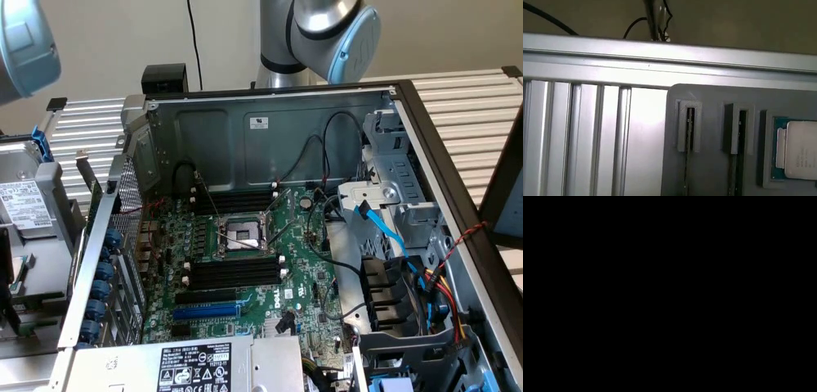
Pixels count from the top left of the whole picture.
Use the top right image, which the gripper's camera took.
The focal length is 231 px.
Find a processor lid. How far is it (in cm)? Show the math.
Location: (809, 150)
Edges: (811, 179), (814, 121)
Size in the image = √((814 − 811)² + (179 − 121)²) = 58 px
Physical size ≈ 4.3 cm
Depth = focal length × physical size ÷ size in the image = 231 × 4.3 ÷ 58 = 17.1 cm
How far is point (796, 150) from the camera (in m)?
0.165
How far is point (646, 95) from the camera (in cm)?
18.6
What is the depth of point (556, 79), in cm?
18.4
